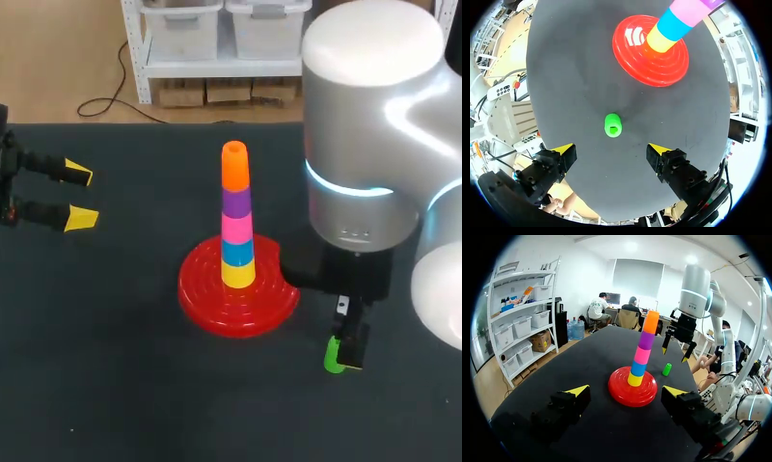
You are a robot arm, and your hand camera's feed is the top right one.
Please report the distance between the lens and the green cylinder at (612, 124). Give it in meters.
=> About 0.127 meters.
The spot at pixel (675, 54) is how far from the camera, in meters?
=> About 0.144 meters.
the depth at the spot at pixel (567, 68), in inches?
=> About 6.6 inches.
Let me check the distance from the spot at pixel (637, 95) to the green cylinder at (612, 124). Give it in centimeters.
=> About 8.2 centimeters.
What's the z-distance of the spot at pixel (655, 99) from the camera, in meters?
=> About 0.179 meters.
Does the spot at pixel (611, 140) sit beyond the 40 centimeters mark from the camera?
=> No.
